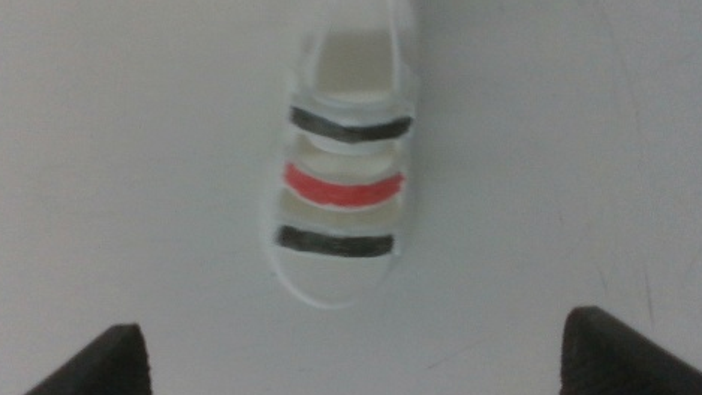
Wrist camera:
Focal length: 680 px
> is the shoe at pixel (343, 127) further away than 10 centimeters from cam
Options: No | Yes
Yes
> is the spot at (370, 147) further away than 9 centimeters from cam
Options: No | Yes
Yes
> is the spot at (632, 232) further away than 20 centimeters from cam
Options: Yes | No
Yes
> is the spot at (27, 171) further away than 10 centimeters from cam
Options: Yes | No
Yes
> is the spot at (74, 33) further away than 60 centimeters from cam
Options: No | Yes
No
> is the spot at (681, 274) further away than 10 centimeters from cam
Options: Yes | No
Yes
